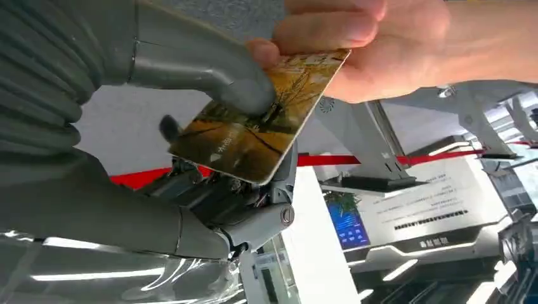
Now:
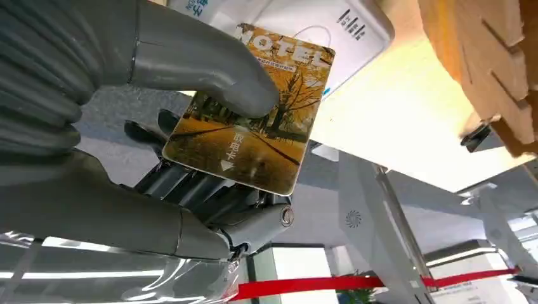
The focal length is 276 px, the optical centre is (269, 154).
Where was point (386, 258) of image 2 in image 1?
[359, 135]
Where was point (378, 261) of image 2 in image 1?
[352, 139]
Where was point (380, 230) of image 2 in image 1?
[354, 111]
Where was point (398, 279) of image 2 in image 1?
[370, 152]
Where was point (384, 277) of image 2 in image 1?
[357, 152]
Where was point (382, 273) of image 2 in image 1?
[356, 150]
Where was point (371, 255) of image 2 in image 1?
[345, 135]
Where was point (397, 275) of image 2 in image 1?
[370, 149]
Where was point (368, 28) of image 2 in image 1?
out of view
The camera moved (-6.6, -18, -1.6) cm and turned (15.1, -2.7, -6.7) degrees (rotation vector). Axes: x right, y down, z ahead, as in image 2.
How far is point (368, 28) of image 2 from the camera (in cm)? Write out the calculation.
Same point in image 1: out of view, so can't triangulate
Estimated depth ≈ 16.7 cm
